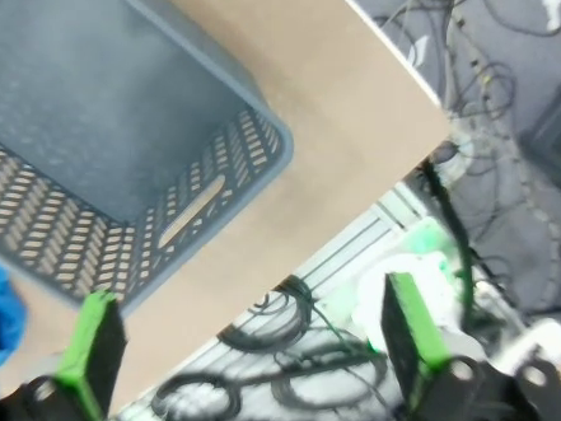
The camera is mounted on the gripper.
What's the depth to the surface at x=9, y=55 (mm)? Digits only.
334
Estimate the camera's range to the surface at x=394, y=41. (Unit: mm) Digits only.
1273
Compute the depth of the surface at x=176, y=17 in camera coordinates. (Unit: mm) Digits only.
281
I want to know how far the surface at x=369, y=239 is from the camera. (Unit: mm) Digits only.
699
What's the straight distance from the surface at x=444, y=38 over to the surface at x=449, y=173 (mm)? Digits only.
493
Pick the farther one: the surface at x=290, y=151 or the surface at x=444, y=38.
surface at x=444, y=38
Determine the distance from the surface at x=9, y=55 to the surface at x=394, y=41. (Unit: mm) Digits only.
1158
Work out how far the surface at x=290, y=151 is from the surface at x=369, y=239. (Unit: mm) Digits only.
441
